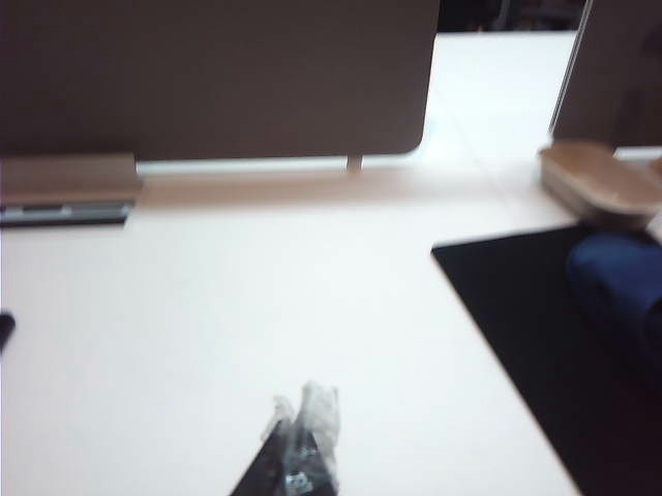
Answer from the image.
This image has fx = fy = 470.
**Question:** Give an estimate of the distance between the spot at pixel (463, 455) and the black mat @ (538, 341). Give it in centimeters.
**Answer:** approximately 15.1 cm

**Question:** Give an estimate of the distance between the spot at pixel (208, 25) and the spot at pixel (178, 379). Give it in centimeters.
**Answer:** approximately 42.7 cm

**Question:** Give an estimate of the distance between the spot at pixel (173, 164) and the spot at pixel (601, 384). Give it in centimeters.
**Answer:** approximately 64.9 cm

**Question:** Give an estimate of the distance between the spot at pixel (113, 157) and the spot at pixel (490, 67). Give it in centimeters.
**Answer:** approximately 87.0 cm

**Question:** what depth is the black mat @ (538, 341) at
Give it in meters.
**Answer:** approximately 0.469 m

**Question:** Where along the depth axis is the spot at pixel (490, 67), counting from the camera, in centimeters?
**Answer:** approximately 111.9 cm

